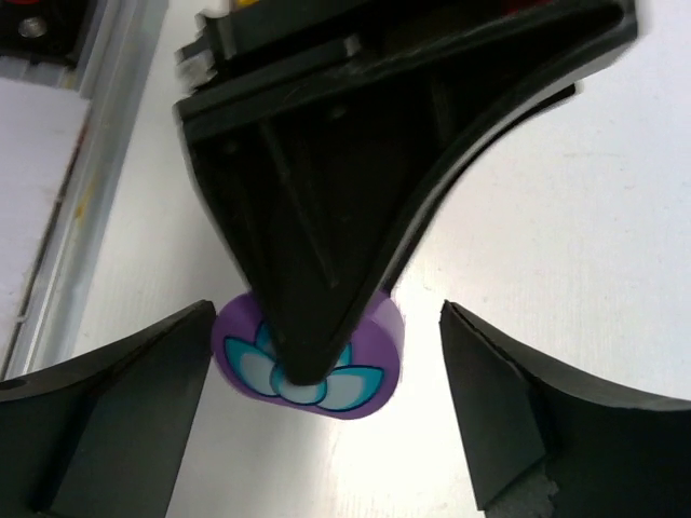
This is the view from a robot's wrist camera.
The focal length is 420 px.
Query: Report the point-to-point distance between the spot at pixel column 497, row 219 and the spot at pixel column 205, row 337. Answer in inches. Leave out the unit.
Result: 11.5
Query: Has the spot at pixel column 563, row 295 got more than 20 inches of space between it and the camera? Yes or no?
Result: No
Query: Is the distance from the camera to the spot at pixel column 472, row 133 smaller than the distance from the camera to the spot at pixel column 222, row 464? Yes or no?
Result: Yes
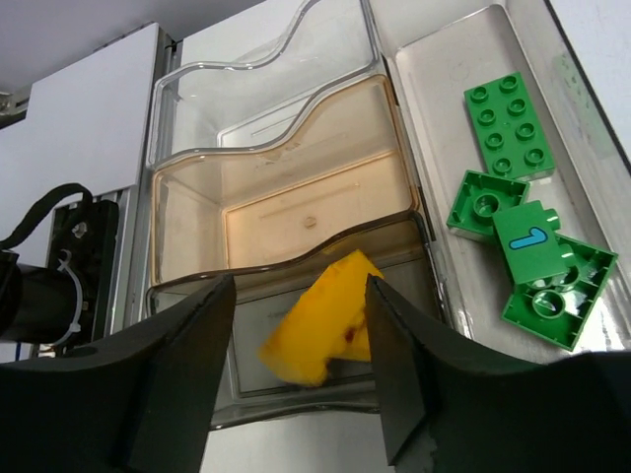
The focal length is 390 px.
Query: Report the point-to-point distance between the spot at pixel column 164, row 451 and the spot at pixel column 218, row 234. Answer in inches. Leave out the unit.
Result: 8.7
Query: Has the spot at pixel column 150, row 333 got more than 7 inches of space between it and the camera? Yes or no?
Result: No
